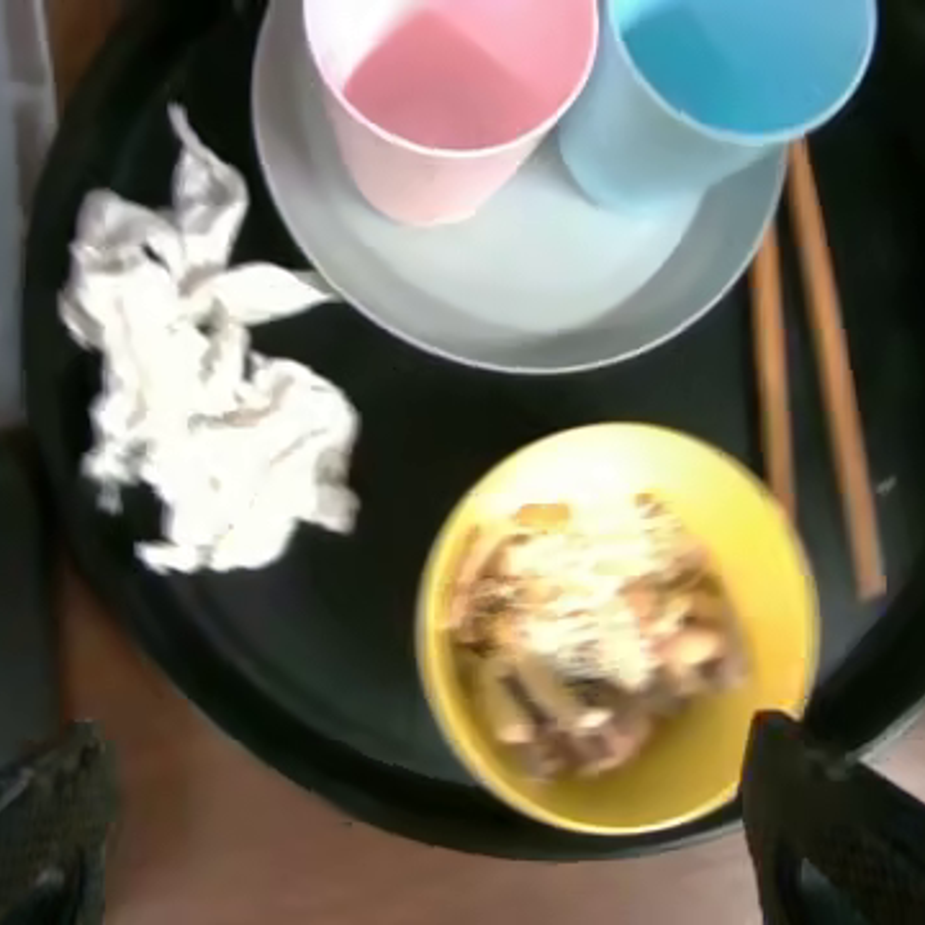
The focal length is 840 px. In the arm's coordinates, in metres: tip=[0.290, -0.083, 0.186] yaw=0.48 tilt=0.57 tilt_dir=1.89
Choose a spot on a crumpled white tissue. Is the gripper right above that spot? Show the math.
Crumpled white tissue: pixel (209, 409)
Where the gripper would land: (375, 620)
Offset right in the picture: about -0.055 m
Offset up in the picture: about 0.068 m
Picture right, in the arm's axes = (cos(yaw), sin(yaw)) = (cos(0.48), sin(0.48)) = (0.887, 0.462)
Picture up, in the arm's axes = (-sin(yaw), cos(yaw)) = (-0.462, 0.887)
Move = offset right * picture right + offset up * picture up = -0.055 * (0.887, 0.462) + 0.068 * (-0.462, 0.887) = (-0.080, 0.035) m
New position = tip + move = (0.290, -0.083) + (-0.080, 0.035) = (0.210, -0.048) m
Distance to move = sqrt((-0.080)^2 + 0.035^2) = 0.087 m
Lined up (within 0.02 m)? 0.087 >= 0.02, so no
